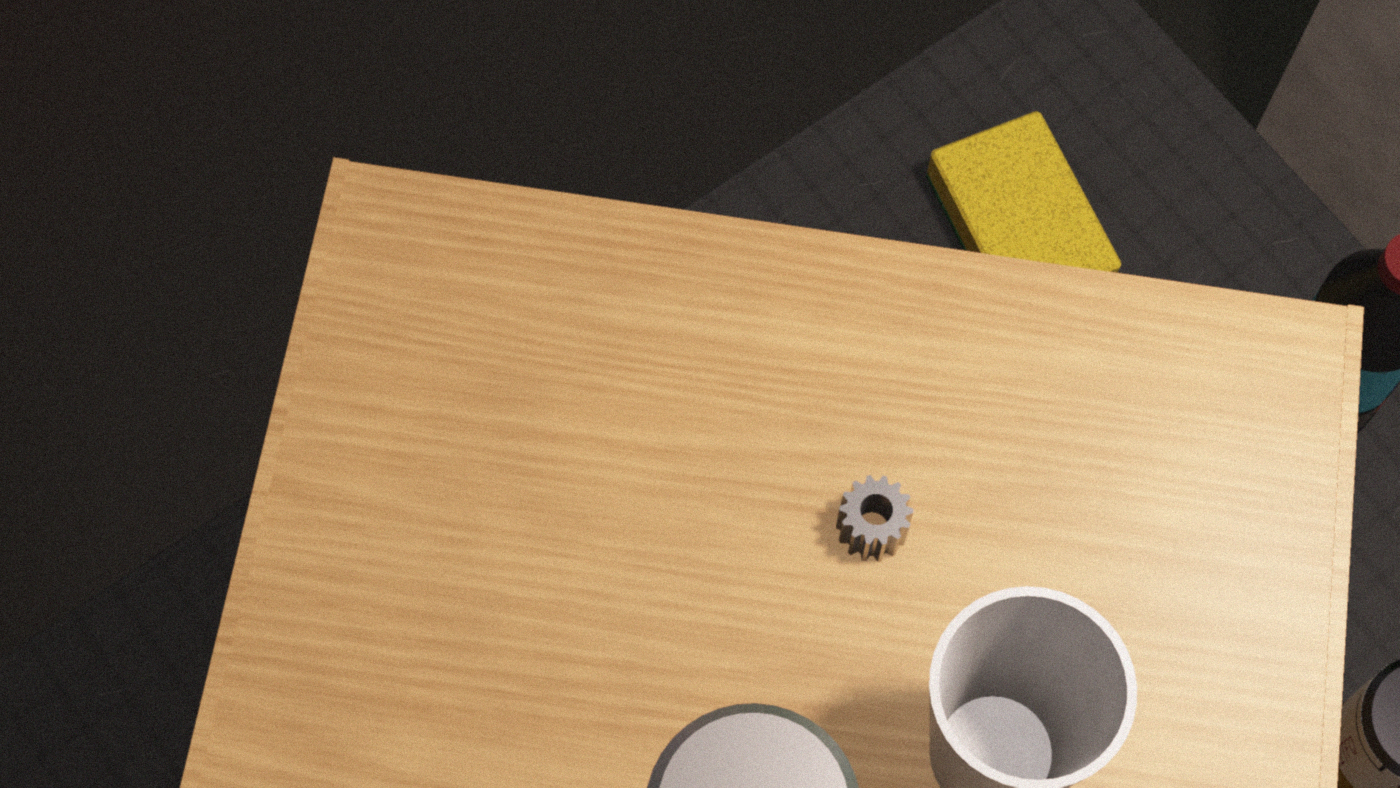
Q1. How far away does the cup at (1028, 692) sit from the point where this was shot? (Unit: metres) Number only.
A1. 0.80

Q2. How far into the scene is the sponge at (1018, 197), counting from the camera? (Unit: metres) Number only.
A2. 1.32

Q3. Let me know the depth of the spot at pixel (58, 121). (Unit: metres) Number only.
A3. 2.20

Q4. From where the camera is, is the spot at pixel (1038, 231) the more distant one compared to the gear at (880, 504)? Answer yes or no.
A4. Yes.

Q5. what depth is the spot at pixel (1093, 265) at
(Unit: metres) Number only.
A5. 1.30

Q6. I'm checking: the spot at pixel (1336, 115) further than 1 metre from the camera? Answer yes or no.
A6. Yes.

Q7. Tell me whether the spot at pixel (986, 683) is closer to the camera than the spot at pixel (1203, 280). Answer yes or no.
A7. Yes.

